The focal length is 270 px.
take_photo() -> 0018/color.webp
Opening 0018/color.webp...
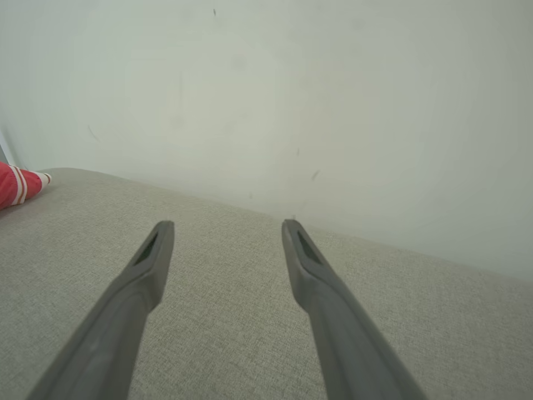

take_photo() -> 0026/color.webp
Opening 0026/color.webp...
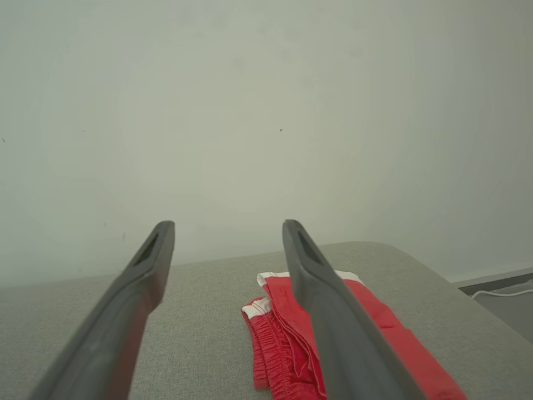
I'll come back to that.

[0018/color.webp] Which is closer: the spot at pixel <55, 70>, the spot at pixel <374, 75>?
The spot at pixel <374, 75>.
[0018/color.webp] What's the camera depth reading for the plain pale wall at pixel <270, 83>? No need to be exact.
42 cm.
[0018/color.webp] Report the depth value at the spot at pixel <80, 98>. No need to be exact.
60 cm.
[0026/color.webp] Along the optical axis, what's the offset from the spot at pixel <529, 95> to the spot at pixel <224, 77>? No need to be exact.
-16 cm.
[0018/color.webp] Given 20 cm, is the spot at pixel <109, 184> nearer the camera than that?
No.
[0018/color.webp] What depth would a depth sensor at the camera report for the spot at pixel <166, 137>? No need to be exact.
55 cm.
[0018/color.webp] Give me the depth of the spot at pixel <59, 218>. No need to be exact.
29 cm.
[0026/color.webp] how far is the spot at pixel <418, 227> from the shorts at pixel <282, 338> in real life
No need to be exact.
62 cm.
